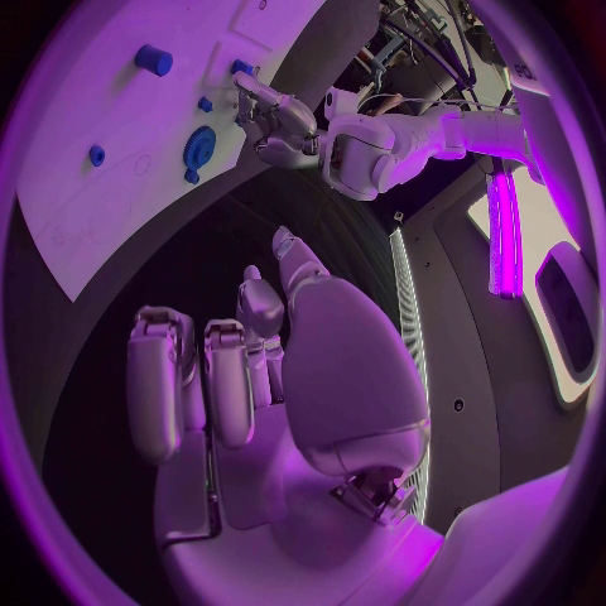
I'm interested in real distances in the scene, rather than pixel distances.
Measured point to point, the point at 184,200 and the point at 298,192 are 4 feet apart.
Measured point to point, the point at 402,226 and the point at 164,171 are 10 feet apart.
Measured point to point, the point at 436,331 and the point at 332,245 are 4 feet apart.
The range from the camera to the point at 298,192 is 4 feet.
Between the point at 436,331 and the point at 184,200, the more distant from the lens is the point at 436,331.
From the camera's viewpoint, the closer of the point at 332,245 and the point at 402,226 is the point at 332,245.
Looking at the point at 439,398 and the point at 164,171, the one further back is the point at 439,398.
